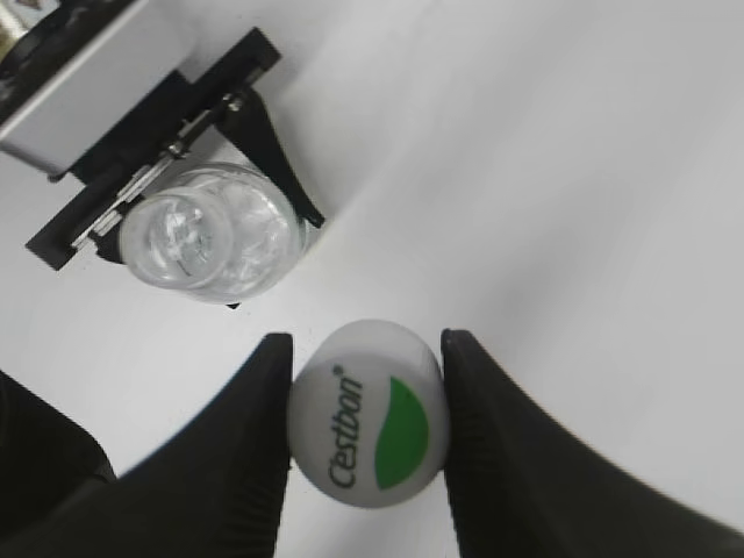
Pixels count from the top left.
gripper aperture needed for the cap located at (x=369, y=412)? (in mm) Approx. 29mm
